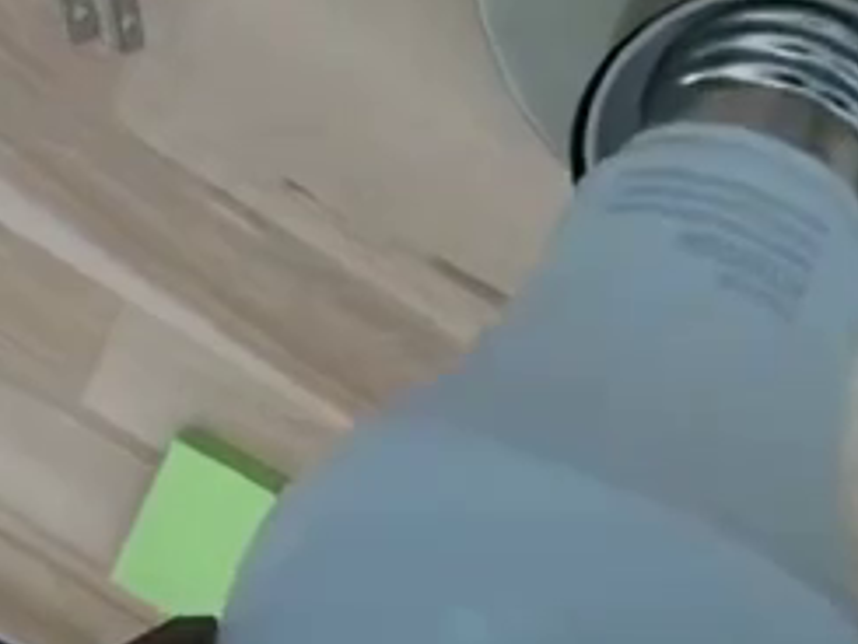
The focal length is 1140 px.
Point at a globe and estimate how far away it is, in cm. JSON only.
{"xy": [334, 628], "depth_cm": 8.4}
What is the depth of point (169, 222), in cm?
24.9
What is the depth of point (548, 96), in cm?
20.4
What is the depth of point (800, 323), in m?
0.103
